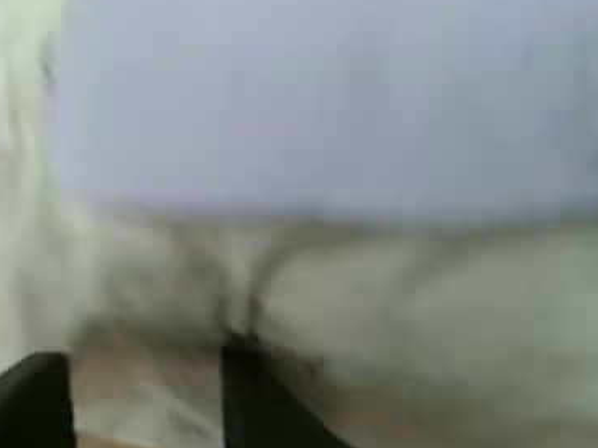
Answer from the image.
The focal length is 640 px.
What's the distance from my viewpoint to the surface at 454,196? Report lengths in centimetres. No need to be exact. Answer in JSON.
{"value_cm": 13}
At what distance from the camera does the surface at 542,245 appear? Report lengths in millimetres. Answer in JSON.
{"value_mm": 130}
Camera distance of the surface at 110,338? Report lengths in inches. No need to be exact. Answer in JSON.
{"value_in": 6}
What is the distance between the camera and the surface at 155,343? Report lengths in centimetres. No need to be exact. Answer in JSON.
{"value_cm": 15}
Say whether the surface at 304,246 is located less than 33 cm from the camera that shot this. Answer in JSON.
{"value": true}
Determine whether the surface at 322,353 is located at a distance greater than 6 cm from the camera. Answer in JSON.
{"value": true}
